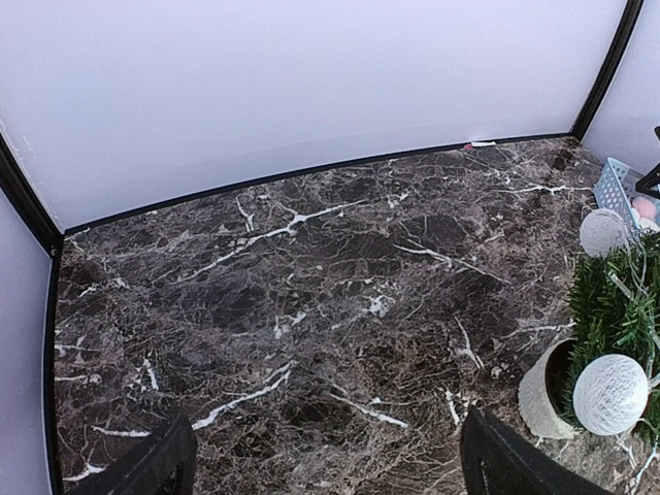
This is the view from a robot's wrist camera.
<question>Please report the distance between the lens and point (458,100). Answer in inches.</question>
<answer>22.3 inches.</answer>
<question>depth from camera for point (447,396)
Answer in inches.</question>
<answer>13.2 inches.</answer>
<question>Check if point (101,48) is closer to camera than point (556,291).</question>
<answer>Yes.</answer>
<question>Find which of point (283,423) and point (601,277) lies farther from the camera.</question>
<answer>Point (283,423).</answer>
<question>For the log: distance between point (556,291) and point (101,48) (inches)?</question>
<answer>26.3 inches.</answer>
